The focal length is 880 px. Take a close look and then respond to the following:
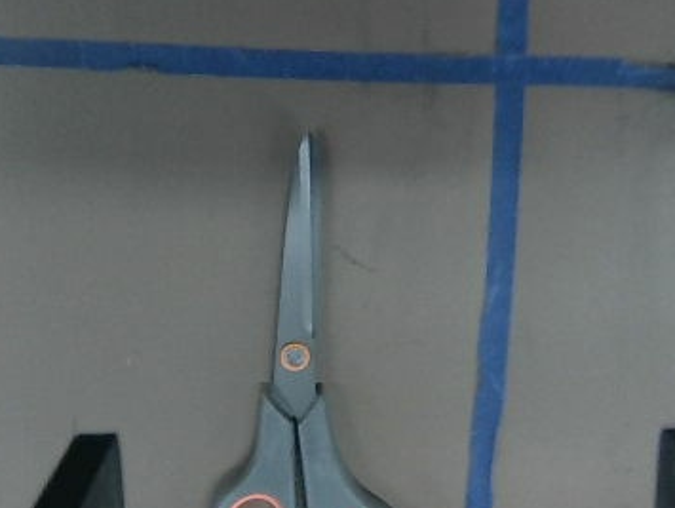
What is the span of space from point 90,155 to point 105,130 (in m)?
0.011

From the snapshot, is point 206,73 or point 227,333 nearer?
point 206,73

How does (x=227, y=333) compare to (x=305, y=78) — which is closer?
(x=305, y=78)

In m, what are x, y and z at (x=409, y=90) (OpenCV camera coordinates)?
(0.025, -0.056, 0.301)

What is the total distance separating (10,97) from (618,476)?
10.18 inches

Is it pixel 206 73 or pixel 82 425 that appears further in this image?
pixel 82 425

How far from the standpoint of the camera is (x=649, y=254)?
31.0 centimetres

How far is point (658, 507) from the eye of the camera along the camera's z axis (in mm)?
151

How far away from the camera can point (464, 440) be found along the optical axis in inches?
12.97

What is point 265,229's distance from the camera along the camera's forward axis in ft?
1.029

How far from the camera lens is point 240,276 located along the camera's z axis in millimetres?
318

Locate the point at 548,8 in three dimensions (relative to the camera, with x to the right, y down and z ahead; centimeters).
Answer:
(7.1, -8.3, 29.3)

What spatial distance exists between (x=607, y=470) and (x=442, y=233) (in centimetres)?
10.8

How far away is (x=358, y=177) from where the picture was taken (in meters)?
0.308

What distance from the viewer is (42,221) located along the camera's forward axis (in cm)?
31.5

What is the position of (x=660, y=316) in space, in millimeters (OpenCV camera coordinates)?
(114, 22, 315)

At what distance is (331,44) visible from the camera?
29.8 centimetres

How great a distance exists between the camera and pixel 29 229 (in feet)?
1.036

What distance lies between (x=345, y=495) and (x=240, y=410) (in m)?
0.050

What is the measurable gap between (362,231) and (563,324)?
7.9 cm

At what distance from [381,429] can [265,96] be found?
0.129 metres
